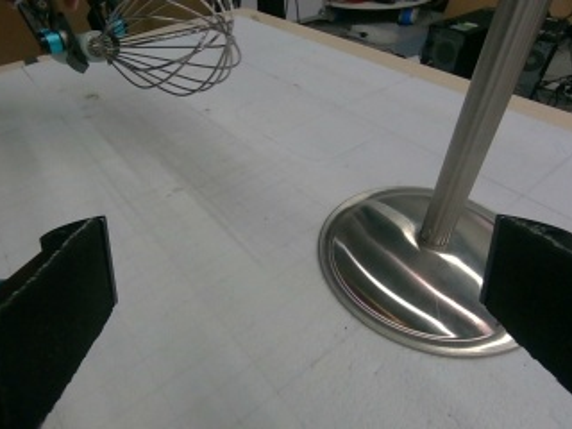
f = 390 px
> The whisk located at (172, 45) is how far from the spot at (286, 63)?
Approximately 19.2 cm
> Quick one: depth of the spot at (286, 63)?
Approximately 53.3 cm
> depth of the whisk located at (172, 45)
Approximately 58.7 cm
